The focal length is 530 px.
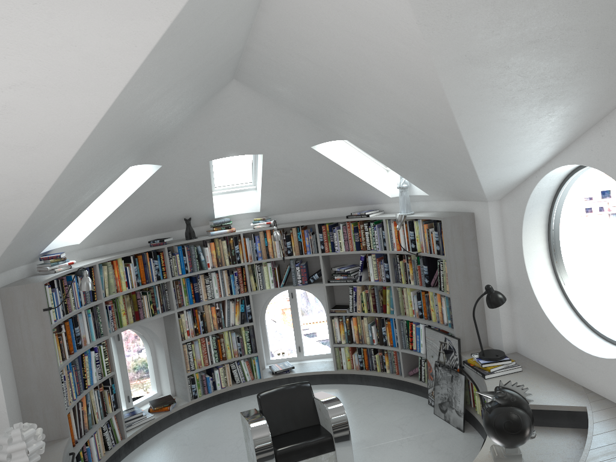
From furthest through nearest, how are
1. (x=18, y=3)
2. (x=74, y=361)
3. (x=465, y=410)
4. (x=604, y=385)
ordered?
(x=465, y=410), (x=74, y=361), (x=604, y=385), (x=18, y=3)

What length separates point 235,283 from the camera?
21.7 ft

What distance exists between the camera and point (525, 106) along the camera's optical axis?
10.5ft

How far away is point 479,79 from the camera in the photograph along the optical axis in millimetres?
2771

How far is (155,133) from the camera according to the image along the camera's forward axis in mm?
4046

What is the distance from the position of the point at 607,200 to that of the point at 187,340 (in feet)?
94.5

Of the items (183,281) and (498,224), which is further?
(183,281)

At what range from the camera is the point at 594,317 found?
1816cm

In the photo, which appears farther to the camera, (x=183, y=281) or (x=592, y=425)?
(x=183, y=281)

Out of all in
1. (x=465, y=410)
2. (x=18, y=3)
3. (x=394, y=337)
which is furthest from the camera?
(x=394, y=337)

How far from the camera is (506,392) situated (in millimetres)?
3616

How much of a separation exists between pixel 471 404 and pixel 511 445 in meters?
1.72

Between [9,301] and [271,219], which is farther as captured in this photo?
[271,219]

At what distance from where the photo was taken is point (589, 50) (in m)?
2.73

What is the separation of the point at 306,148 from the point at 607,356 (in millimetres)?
3250

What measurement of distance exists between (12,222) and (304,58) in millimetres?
2040

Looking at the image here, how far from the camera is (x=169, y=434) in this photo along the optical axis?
591 cm

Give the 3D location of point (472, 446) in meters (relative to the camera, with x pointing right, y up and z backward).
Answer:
(1.50, -2.11, -4.85)

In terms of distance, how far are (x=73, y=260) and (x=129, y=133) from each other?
2.88 meters

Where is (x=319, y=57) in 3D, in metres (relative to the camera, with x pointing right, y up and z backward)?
(0.07, 0.93, -3.15)

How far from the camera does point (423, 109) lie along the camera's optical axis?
3.23 meters

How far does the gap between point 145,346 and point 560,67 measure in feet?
49.2

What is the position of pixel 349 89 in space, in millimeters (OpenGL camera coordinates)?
(274, 823, -3494)
